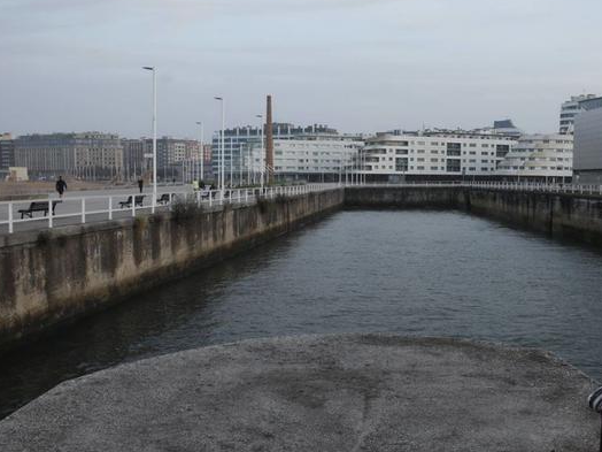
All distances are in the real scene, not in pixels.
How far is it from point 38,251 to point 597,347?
15.5m

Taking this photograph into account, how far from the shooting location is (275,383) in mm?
11409

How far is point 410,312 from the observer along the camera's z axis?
2330 cm

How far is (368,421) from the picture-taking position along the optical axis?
372 inches

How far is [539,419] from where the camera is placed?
938 cm

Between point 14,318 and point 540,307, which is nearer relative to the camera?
point 14,318

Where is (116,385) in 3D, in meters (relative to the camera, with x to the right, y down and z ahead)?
(-3.00, 2.62, 11.69)

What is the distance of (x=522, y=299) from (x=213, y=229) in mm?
18260

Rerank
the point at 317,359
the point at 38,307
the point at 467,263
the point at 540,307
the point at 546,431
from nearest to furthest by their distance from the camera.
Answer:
the point at 546,431 → the point at 317,359 → the point at 38,307 → the point at 540,307 → the point at 467,263

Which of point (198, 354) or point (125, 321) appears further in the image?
point (125, 321)

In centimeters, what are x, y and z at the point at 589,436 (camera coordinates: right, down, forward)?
(375, 273, 867)

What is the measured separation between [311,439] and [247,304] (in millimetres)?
16516

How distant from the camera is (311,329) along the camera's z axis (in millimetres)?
20510

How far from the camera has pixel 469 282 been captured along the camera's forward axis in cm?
3057

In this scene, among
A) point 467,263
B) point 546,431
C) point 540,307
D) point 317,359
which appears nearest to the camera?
point 546,431

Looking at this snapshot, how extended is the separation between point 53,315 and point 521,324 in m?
13.9

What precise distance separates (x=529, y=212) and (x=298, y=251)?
3726cm

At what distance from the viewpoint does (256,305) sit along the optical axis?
25.0m

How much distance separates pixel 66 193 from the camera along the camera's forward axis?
65.2 meters

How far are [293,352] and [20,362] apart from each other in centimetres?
727

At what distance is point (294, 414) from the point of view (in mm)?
9841

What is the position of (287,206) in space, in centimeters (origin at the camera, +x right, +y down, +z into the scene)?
(-111, -170, 6191)

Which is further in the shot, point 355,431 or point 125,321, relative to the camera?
point 125,321
